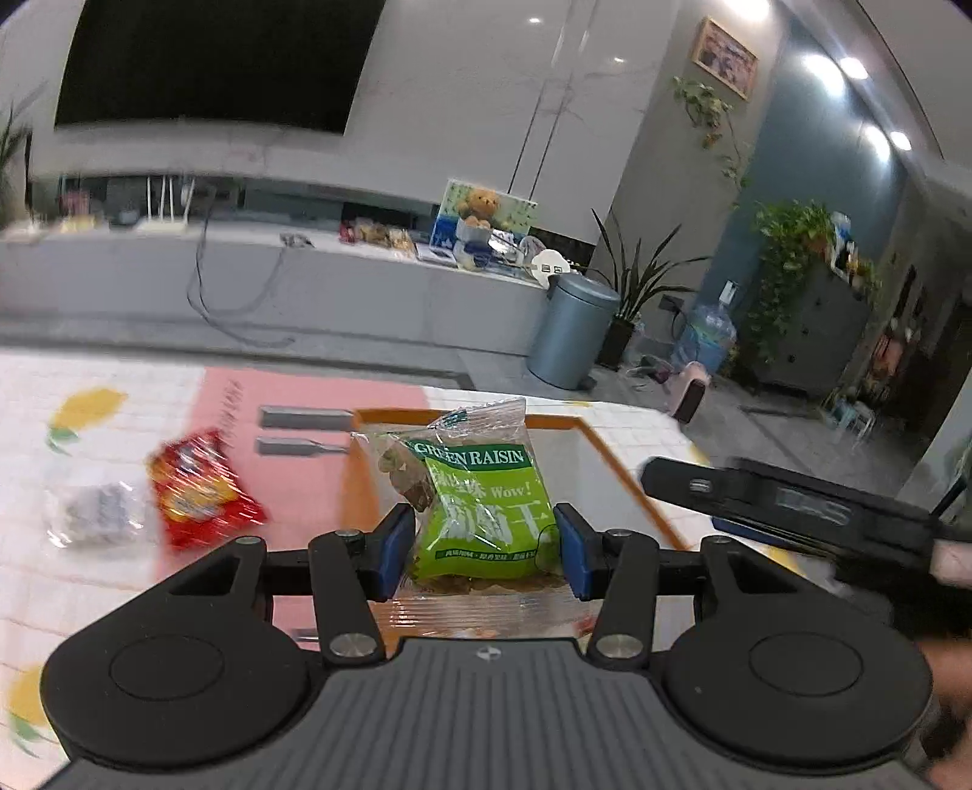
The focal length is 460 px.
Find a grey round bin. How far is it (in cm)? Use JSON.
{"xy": [582, 308], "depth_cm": 156.6}
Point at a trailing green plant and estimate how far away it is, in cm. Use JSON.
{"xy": [797, 231], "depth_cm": 202.2}
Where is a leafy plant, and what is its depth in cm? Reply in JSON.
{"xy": [636, 284], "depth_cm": 192.2}
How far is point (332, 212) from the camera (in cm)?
155.6
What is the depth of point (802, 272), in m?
2.105
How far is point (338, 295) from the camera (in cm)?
146.6
